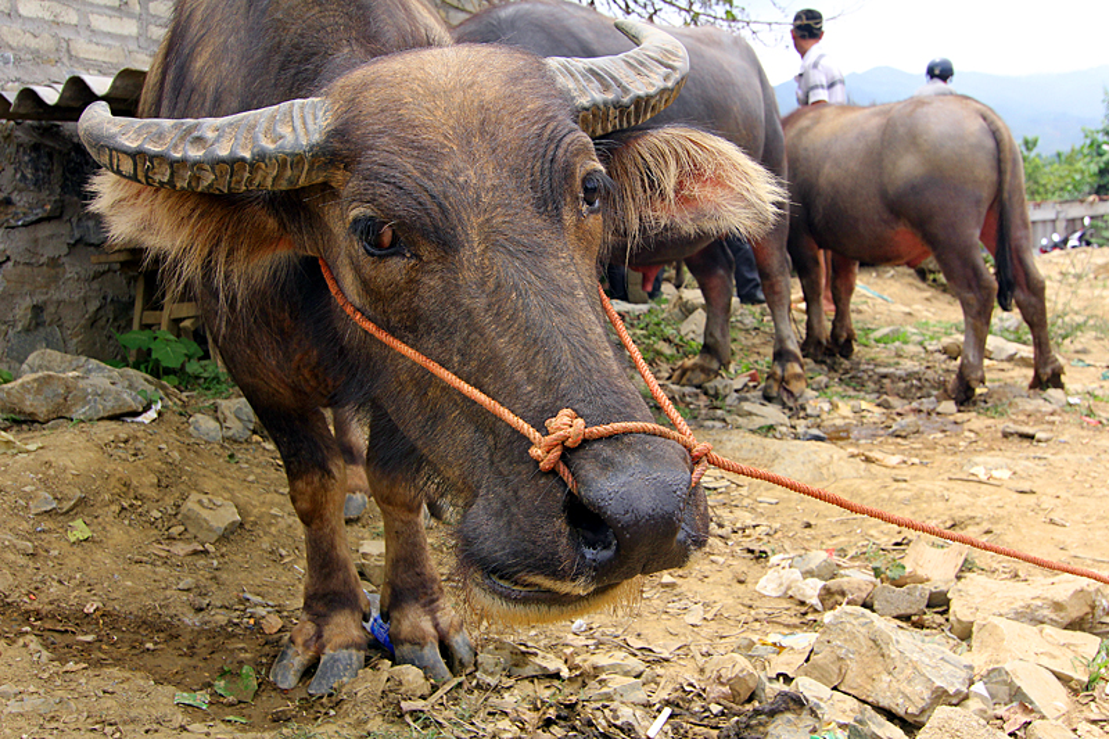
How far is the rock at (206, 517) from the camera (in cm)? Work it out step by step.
Edges: (180, 517), (240, 517)
True size ≈ 25.0 cm
Apparent size = 240 - 180 = 60 px
Focal length ≈ 840 px
Distance = focal length · true size / apparent size = 840 · 25.0 / 60 = 350.0 cm
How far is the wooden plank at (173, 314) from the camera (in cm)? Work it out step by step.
Edges: (141, 318), (197, 307)
True size ≈ 34.3 cm
Apparent size = √((197 - 141)² + (318 - 307)²) = 57 px
Distance = focal length · true size / apparent size = 840 · 34.3 / 57 = 505.5 cm
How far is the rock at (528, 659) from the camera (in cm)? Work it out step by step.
Edges: (477, 659), (564, 662)
True size ≈ 27.7 cm
Apparent size = √((564 - 477)² + (662 - 659)²) = 87 px
Distance = focal length · true size / apparent size = 840 · 27.7 / 87 = 267.4 cm
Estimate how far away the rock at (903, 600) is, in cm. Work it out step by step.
Edges: (869, 599), (928, 599)
True size ≈ 20.3 cm
Apparent size = 928 - 869 = 59 px
Distance = focal length · true size / apparent size = 840 · 20.3 / 59 = 289.0 cm
